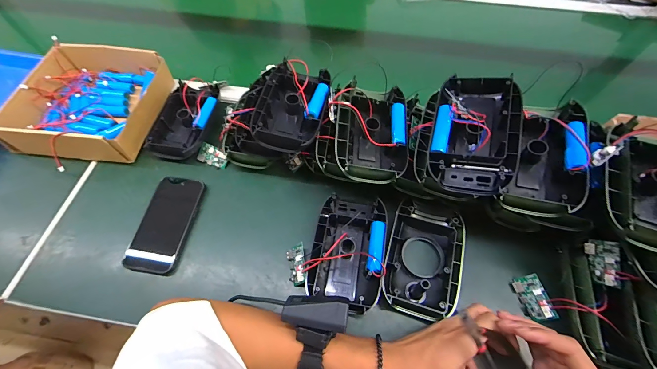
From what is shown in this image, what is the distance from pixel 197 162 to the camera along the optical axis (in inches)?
19.61

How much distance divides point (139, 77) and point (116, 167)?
7.88 inches

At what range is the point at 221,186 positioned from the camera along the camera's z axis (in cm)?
47.6

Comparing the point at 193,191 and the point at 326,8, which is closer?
the point at 193,191

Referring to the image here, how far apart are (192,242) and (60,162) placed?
0.903 ft

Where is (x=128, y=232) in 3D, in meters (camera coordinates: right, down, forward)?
(-0.307, 0.074, 0.445)

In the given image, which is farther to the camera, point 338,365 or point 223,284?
point 223,284

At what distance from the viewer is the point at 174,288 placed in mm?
399

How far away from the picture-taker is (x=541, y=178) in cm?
37.1

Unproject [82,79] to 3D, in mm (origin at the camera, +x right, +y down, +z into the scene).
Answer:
(-474, -202, 561)

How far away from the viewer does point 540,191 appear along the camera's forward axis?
1.160ft

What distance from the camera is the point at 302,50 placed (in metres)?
0.969

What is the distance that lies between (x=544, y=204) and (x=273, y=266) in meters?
0.345

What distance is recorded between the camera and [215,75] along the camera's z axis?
5.251 ft

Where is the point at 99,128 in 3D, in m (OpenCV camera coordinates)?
(-0.398, -0.097, 0.506)

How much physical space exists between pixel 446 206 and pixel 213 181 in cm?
36.7

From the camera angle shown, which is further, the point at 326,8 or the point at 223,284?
the point at 326,8

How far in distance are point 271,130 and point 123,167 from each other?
0.274 m

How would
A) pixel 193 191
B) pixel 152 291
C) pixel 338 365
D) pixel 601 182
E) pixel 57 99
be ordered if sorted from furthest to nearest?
1. pixel 57 99
2. pixel 193 191
3. pixel 152 291
4. pixel 601 182
5. pixel 338 365

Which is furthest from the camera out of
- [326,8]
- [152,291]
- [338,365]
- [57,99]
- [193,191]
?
[326,8]

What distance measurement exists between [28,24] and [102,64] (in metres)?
0.933

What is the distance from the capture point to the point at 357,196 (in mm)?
454

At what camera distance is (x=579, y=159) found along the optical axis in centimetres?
31.9
